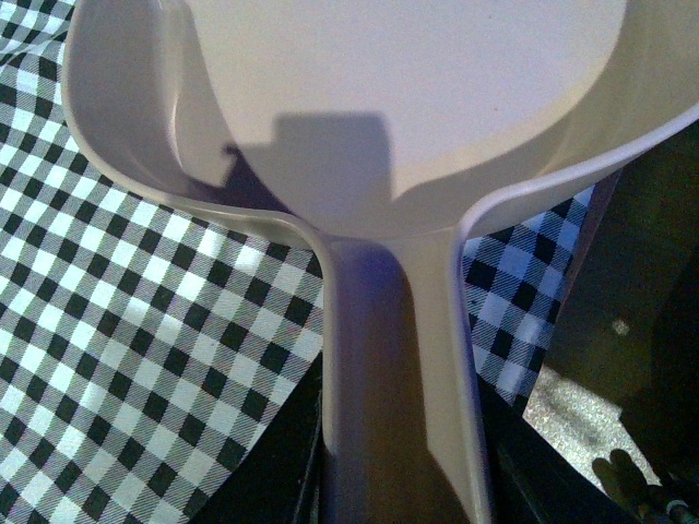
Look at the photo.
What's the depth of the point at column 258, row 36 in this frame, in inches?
7.3 inches.
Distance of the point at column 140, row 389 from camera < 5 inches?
No.
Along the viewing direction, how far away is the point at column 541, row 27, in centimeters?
16.2 centimeters.
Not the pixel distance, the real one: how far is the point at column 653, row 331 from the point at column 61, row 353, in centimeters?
69.2 centimeters.
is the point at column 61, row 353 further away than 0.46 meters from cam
No.
